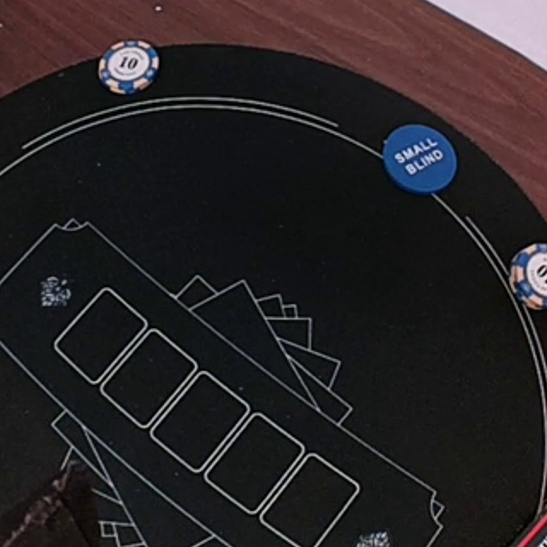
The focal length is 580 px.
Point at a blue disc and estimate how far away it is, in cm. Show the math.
Pixel: (421, 156)
Edge pixels: (393, 132), (446, 186)
Size in pixels = √((446 - 393)² + (186 - 132)²) = 76 px
Real size ≈ 4.8 cm
Depth = focal length × real size / size in pixels = 580 × 4.8 / 76 = 36.6 cm
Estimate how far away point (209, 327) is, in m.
0.303
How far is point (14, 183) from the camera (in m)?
0.321
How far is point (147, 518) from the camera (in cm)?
25.3
